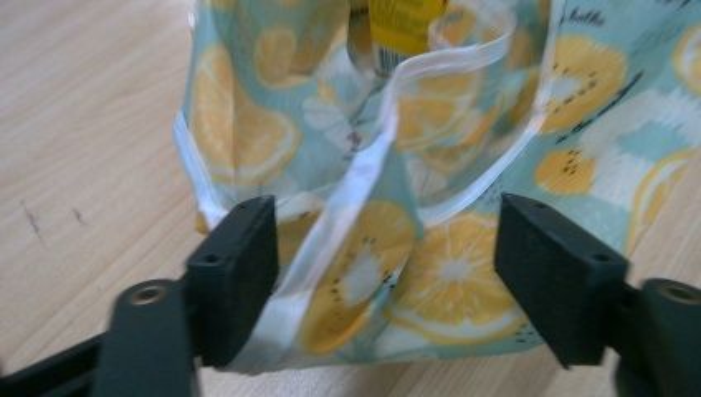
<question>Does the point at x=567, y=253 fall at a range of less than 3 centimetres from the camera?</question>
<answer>no</answer>
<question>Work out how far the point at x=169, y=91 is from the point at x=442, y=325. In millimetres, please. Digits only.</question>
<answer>220</answer>
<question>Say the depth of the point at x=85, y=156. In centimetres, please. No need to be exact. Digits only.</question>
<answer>22</answer>
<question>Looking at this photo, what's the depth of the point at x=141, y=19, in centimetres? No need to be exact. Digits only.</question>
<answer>28</answer>
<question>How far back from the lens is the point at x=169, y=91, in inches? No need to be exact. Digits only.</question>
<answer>9</answer>
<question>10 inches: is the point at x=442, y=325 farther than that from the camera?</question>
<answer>no</answer>
